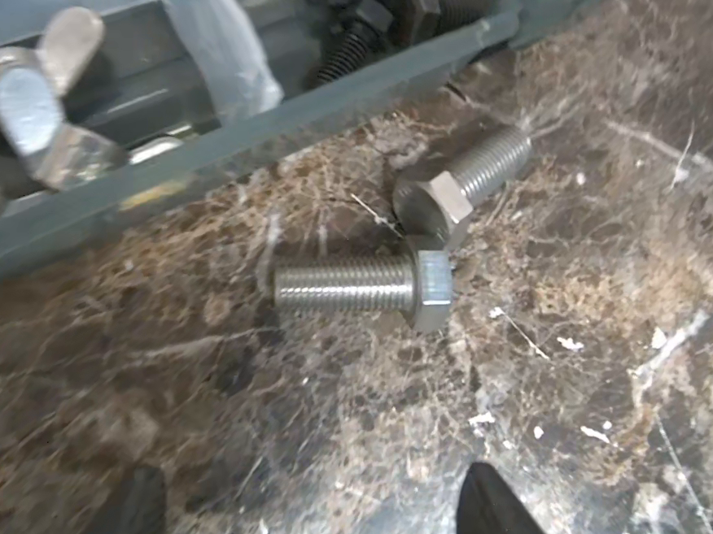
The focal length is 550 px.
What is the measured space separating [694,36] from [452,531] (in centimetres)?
21.3

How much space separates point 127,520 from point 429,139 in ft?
0.478

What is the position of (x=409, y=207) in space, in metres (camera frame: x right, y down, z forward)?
(0.016, -0.018, 0.173)

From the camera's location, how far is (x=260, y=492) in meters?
0.159

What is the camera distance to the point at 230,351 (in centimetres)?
16.1

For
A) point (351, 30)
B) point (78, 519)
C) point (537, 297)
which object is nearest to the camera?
point (78, 519)

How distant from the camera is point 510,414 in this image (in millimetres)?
187

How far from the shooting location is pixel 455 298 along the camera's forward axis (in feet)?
0.610

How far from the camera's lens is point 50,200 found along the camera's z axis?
0.106 metres

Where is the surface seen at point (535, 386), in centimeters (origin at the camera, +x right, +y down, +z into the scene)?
(5.7, 3.5, 19.1)

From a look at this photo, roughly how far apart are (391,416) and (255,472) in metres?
0.043

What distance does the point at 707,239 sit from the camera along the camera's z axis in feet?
0.733

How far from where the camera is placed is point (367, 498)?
169 mm

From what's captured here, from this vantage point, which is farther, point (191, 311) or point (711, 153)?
point (711, 153)

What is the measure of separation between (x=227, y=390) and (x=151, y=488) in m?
0.068

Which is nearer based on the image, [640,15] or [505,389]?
[505,389]

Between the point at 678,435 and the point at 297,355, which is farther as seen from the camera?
the point at 678,435

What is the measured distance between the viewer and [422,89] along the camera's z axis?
0.594 feet

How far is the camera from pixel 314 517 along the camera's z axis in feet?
0.536

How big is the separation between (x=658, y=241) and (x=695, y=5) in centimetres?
10.9

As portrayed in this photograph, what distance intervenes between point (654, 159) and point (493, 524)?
18.2 cm

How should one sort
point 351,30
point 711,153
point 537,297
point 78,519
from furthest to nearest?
point 711,153
point 537,297
point 351,30
point 78,519

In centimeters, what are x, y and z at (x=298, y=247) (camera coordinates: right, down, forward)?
(-1.9, -0.6, 17.1)
